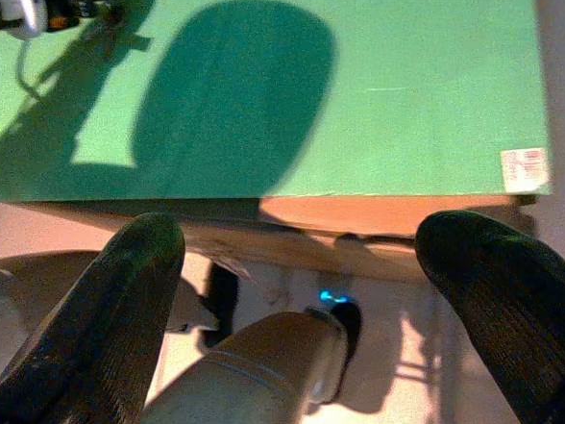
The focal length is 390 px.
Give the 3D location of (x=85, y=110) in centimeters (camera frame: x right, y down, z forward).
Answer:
(-17.0, -8.8, 33.2)

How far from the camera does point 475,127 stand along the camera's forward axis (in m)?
0.252

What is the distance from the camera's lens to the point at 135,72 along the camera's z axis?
1.075ft

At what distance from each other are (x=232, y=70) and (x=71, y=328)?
276 millimetres

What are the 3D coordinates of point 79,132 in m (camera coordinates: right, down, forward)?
(-0.173, -0.068, 0.328)

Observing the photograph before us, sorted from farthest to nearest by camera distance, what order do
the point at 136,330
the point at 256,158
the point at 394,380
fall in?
1. the point at 394,380
2. the point at 256,158
3. the point at 136,330

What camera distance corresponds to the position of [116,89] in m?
0.328

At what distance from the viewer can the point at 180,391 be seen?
20.6 centimetres

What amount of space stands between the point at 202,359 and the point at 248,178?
0.124 meters

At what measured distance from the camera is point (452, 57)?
0.266 meters

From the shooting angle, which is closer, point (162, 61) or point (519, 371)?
point (519, 371)

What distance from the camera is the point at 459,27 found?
0.270 m

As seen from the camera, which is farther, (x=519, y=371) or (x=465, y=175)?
(x=465, y=175)

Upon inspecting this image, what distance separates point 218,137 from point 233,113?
0.070 feet

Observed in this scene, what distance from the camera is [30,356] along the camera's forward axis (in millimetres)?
58

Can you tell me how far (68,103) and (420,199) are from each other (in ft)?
0.996

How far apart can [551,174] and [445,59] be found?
0.334 feet

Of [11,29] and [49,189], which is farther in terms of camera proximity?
[49,189]

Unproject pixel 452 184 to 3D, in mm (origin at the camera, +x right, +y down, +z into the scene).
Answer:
(108, -18, 247)

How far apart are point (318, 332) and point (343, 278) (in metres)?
0.350

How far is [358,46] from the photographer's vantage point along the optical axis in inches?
11.17

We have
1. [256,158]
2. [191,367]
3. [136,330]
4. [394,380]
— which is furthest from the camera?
[394,380]

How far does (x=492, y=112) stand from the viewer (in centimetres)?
25.1
